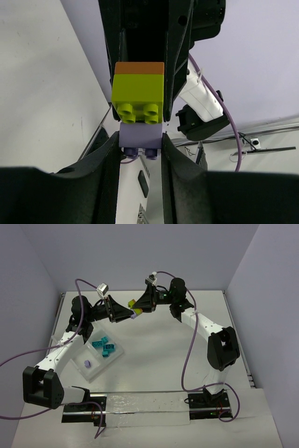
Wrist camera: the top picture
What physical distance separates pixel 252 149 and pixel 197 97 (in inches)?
24.71

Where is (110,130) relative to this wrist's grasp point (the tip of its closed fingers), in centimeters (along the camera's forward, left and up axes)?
(65.1, 16.2, -5.6)

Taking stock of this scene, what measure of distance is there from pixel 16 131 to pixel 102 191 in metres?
0.41

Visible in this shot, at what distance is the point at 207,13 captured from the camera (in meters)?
0.22

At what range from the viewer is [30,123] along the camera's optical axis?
0.43 metres

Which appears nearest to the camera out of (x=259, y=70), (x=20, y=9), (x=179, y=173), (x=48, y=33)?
(x=179, y=173)

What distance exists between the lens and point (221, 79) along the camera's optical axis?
0.77 metres

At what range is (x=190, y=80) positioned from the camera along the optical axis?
345mm

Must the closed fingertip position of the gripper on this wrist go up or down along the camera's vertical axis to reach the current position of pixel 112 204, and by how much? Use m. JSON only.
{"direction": "down", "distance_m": 0.035}

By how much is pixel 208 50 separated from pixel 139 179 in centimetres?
74.0

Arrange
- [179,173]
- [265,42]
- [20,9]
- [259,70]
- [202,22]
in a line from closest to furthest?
[179,173], [202,22], [20,9], [265,42], [259,70]

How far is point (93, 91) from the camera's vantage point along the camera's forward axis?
74.3 centimetres

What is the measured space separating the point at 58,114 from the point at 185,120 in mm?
362

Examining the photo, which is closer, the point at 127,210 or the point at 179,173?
the point at 179,173

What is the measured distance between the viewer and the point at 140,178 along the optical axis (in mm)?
1029

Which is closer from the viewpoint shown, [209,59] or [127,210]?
[209,59]

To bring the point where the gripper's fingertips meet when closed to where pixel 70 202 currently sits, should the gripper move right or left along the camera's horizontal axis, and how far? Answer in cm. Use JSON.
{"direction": "left", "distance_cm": 1.8}

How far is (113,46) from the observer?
0.14 meters

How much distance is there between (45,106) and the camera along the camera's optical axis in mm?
487

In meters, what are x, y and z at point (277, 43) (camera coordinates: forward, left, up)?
(0.669, -0.476, 0.258)

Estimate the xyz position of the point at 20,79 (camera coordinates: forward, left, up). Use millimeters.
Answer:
(432, 306, 80)

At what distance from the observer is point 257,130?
869 millimetres

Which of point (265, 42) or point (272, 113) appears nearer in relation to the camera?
point (265, 42)

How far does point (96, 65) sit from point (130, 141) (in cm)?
72.3

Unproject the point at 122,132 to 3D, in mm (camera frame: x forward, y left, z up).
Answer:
(134, 19, -14)

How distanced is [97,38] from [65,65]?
201 mm

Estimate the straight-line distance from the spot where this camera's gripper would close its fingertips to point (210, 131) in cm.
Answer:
35.8
